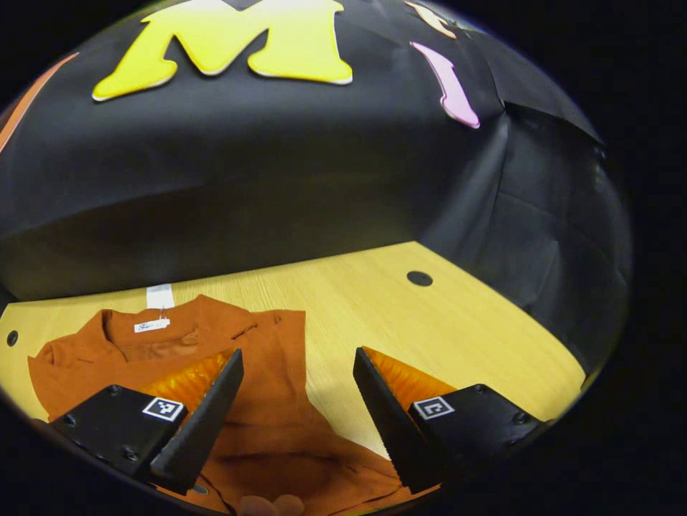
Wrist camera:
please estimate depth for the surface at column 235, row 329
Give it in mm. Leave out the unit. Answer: 259
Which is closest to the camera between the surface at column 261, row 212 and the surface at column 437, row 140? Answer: surface at column 261, row 212
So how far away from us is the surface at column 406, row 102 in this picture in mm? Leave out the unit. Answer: 303
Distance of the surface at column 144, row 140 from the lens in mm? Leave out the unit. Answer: 149
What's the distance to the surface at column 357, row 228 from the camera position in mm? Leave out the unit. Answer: 423
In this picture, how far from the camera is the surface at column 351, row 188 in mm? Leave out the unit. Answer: 354
